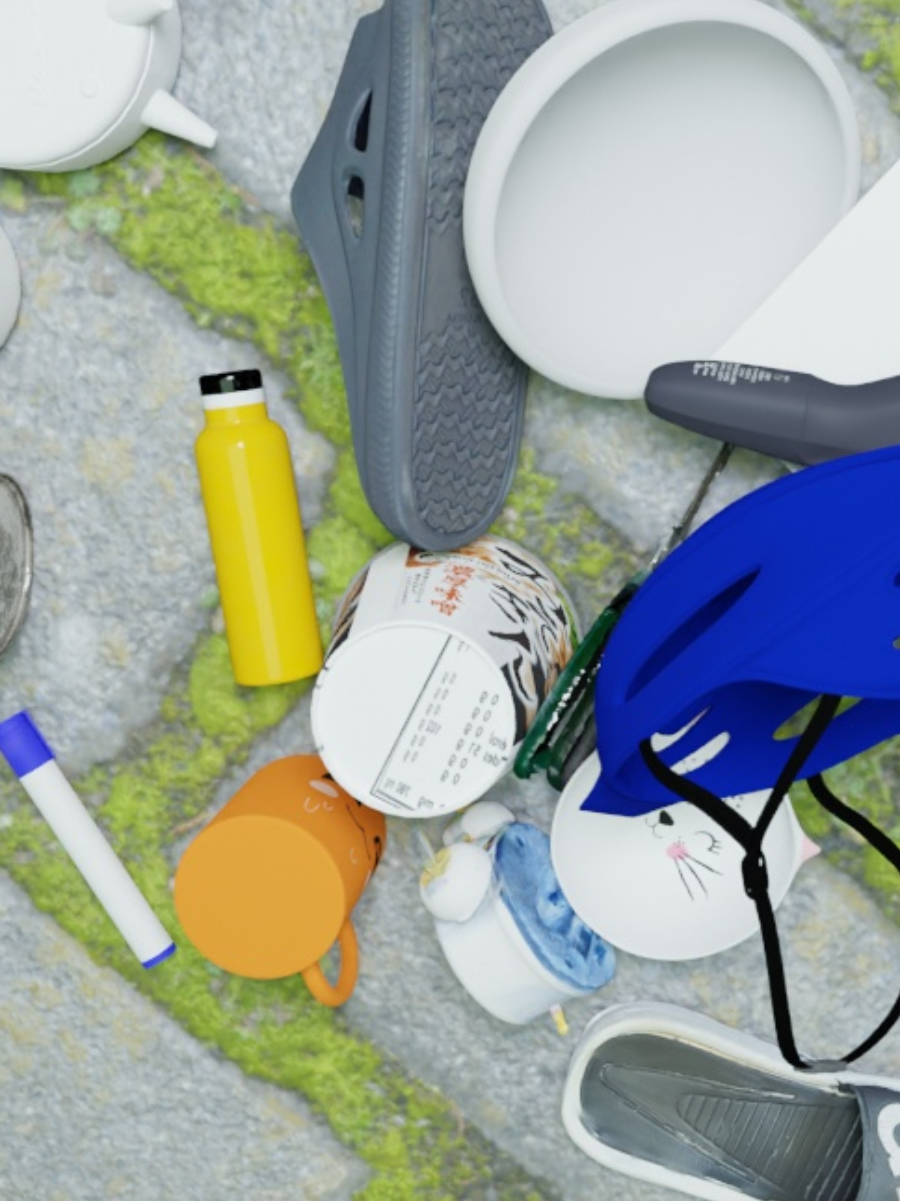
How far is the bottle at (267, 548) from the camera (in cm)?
79.7
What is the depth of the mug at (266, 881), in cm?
80.6
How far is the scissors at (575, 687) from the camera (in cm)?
79.2
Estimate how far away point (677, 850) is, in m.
0.788
